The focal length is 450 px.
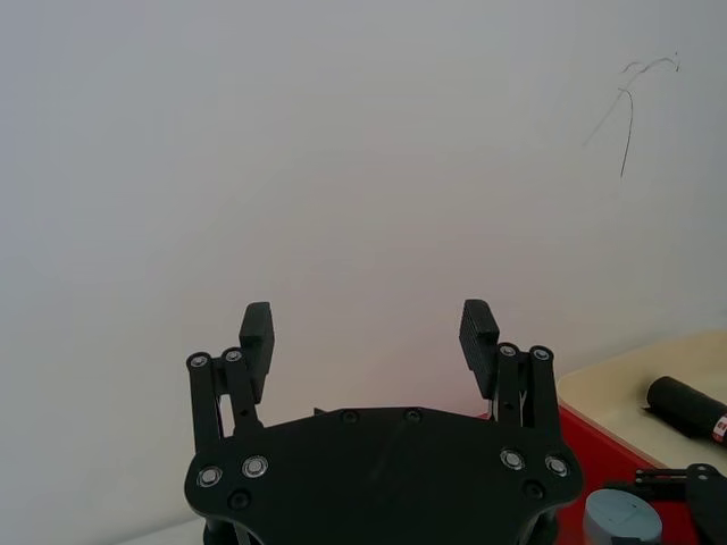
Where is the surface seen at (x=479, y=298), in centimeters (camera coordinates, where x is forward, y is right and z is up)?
(53.2, 13.6, -3.8)

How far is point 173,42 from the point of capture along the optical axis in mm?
345

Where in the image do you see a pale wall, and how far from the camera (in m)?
(340, 149), 0.419 m

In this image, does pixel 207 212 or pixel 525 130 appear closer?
pixel 207 212

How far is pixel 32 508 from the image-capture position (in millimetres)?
400

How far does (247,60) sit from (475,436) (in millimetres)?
355

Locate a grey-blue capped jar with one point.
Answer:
[621, 516]

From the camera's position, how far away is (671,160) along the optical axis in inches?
23.77

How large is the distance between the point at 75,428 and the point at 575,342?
0.597 metres

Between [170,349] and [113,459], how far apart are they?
12.0cm

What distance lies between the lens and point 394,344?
1.627 ft

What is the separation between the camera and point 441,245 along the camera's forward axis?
0.492 meters

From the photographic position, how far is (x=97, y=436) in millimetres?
400

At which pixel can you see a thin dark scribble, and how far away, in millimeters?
[631,114], 550 millimeters

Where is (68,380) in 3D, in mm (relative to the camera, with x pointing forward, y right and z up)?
(375, -251, -98)

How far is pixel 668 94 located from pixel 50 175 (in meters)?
0.683

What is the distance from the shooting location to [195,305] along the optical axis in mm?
403

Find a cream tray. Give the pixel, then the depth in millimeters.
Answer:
(603, 391), 595 millimeters

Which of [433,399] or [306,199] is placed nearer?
[306,199]

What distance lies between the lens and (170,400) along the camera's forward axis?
1.355 feet

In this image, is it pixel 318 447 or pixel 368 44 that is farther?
pixel 368 44

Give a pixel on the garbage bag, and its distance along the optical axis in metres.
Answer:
[691,407], 0.574 metres
